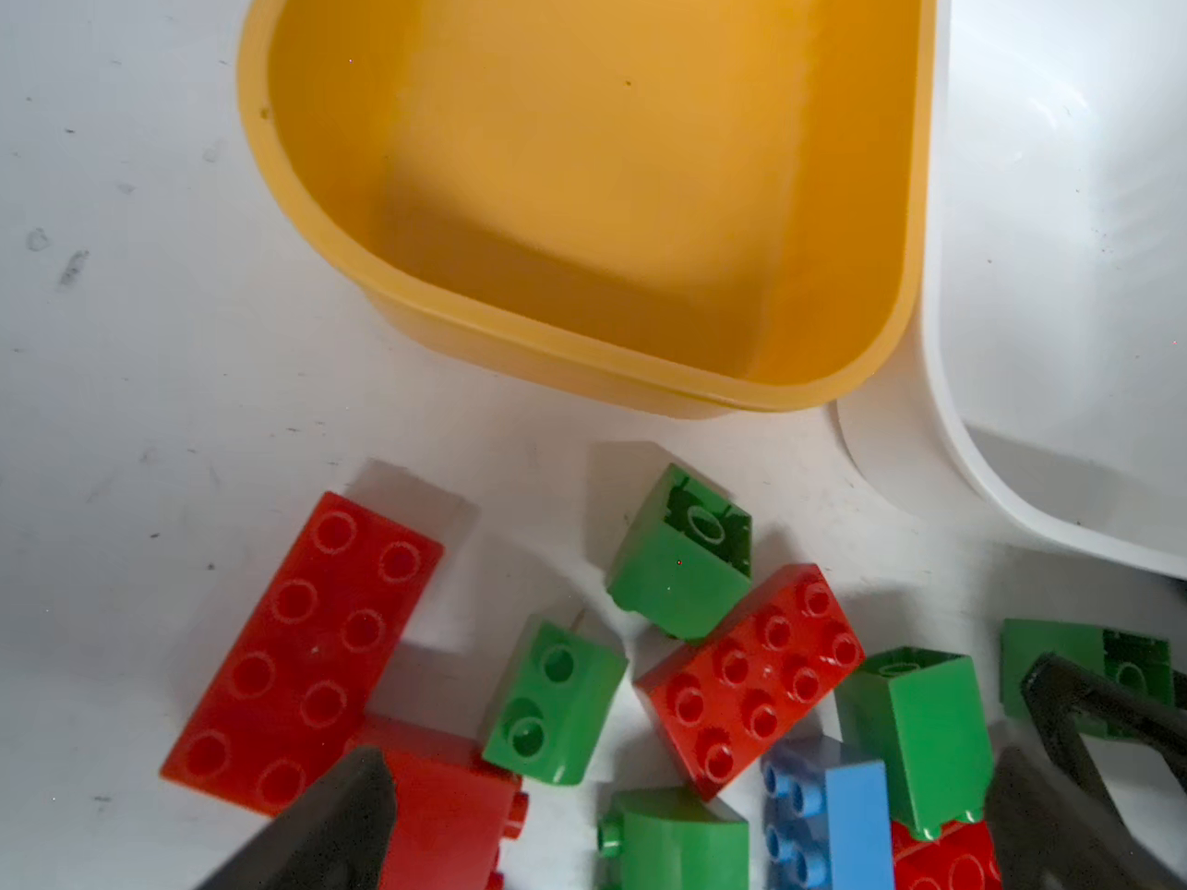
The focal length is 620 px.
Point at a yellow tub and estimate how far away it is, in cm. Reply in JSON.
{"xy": [588, 89], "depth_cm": 22.0}
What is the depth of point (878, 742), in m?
0.186
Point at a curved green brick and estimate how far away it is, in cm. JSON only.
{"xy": [680, 573], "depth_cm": 17.2}
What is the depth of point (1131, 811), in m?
0.237
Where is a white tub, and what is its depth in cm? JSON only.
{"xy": [1080, 412], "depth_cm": 26.8}
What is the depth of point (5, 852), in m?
0.135
